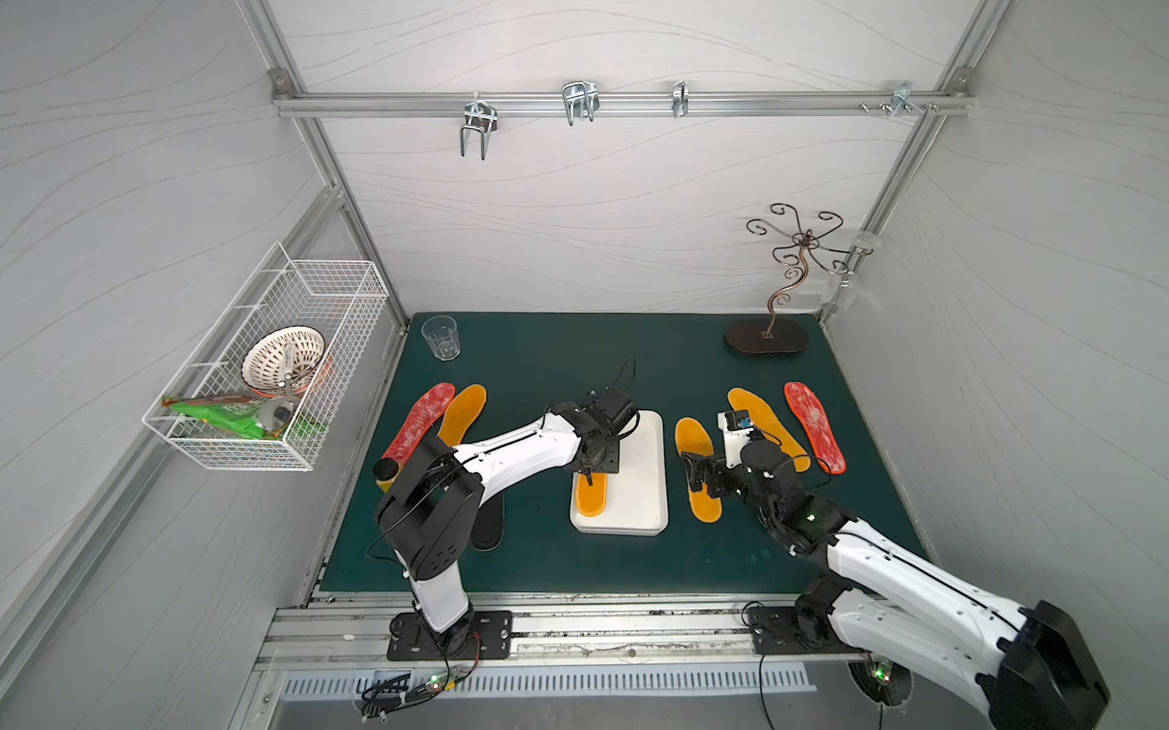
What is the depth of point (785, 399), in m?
1.069
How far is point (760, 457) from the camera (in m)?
0.631
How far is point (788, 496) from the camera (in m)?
0.619
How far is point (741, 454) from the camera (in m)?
0.651
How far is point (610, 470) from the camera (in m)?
0.811
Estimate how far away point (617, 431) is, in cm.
72.6
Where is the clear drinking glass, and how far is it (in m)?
(440, 331), 1.159 m
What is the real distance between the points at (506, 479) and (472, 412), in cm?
54.8
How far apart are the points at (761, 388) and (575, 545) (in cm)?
57.7
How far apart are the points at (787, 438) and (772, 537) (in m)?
0.433
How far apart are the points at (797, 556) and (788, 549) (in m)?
0.013
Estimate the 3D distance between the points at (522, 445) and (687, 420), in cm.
55.5
